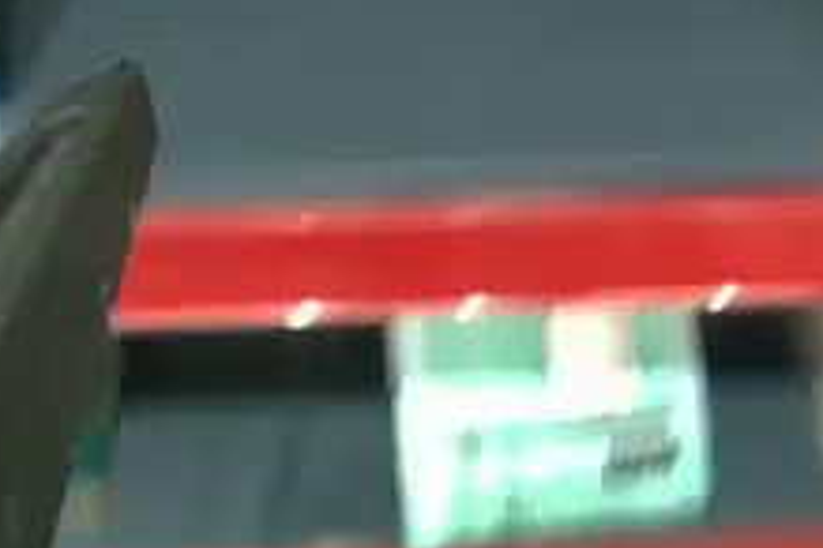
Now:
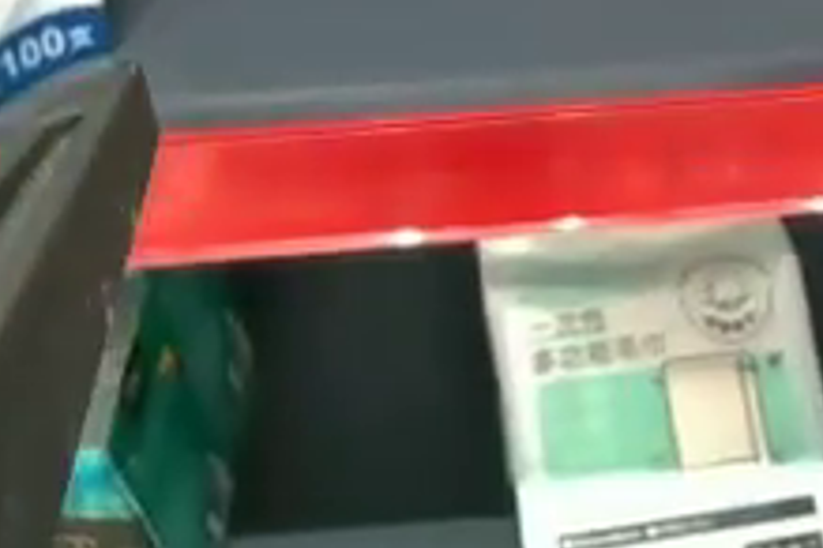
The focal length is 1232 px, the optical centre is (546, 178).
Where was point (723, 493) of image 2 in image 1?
[588, 400]
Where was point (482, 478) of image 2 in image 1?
[366, 366]
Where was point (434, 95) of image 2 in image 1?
[330, 196]
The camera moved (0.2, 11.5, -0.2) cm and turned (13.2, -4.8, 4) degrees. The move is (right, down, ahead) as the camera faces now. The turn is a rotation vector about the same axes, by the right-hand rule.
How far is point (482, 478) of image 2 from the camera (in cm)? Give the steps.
In image 1: (366, 366)
Lens distortion: small
Without the rotation = (366, 366) rotated by (-13.2, 4.8, -4) degrees = (487, 679)
Parallax in y = 679 − 478 = 201 px
Pixels from centre = 679 − 178 = 501 px
Depth = (focal length × move down − pixels from centre × move ahead) ÷ parallax = (1232 × 11.5 − 501 × (-0.2)) ÷ 201 = (14168 − (-100.2)) ÷ 201 = 14268.2 ÷ 201 = 71.0 cm
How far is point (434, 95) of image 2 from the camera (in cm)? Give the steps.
In image 1: (330, 196)
Lens distortion: small
Without the rotation = (330, 196) rotated by (-13.2, 4.8, -4) degrees = (442, 496)
Parallax in y = 496 − 95 = 401 px
Pixels from centre = 496 − 178 = 318 px
Depth = (focal length × move down − pixels from centre × move ahead) ÷ parallax = (1232 × 11.5 − 318 × (-0.2)) ÷ 401 = (14168 − (-63.6)) ÷ 401 = 14231.6 ÷ 401 = 35.5 cm
